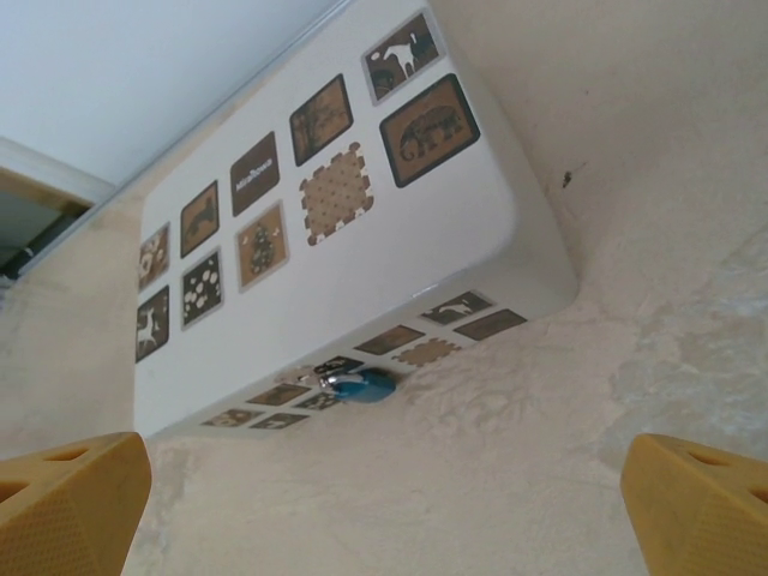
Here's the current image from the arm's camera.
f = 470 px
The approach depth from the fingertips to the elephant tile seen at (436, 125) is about thirteen centimetres.
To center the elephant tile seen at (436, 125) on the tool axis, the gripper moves two centimetres to the right and four centimetres up.
